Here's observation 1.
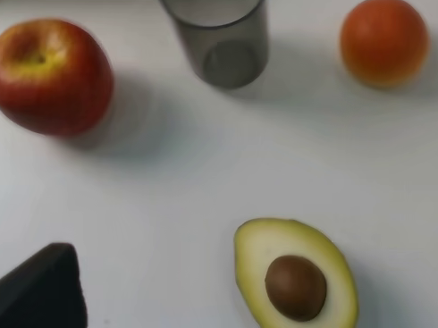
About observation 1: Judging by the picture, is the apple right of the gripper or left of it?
Left
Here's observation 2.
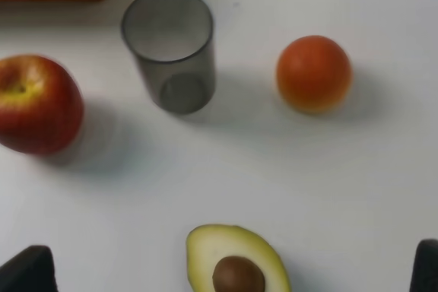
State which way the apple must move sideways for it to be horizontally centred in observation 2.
Right
